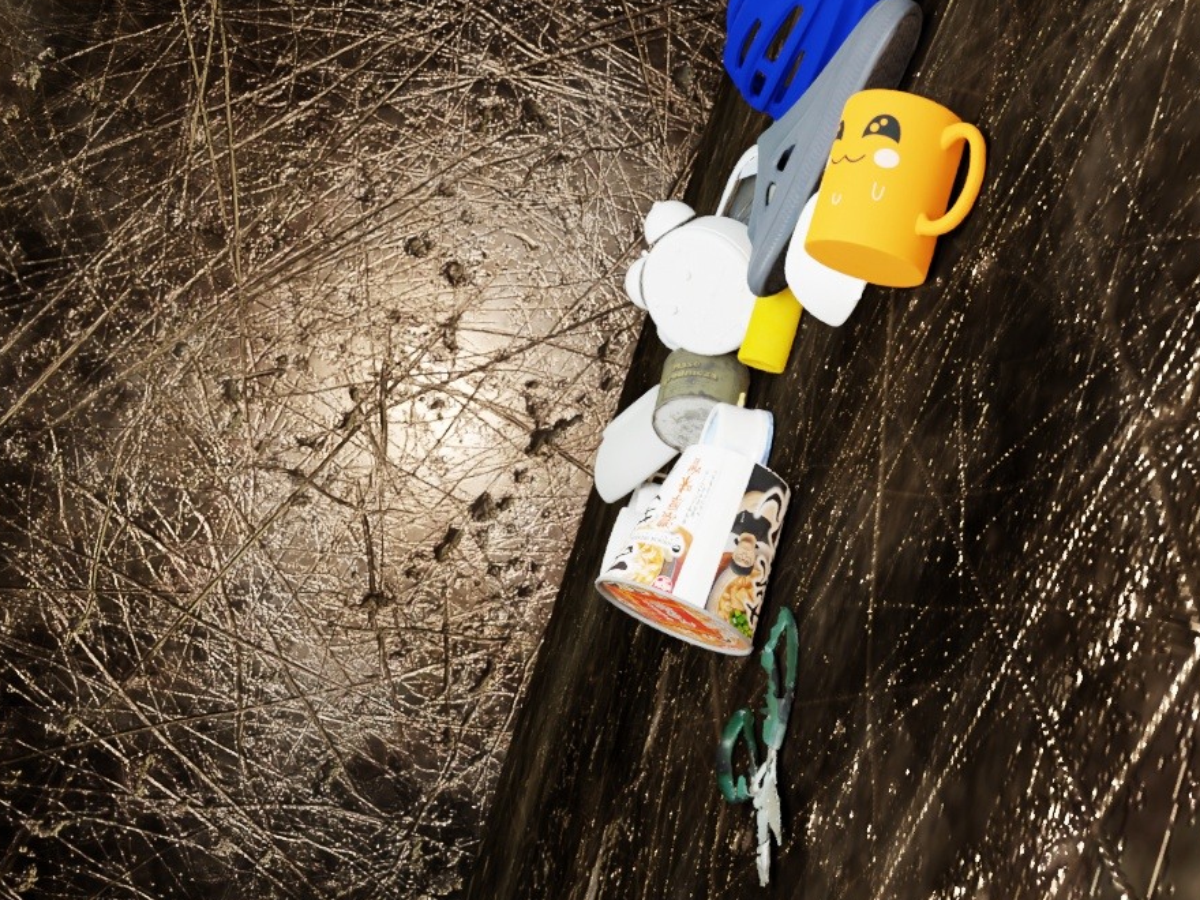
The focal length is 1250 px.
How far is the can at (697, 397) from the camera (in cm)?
124.9
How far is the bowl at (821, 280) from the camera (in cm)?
95.8
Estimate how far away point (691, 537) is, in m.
0.862
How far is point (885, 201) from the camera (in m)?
0.717
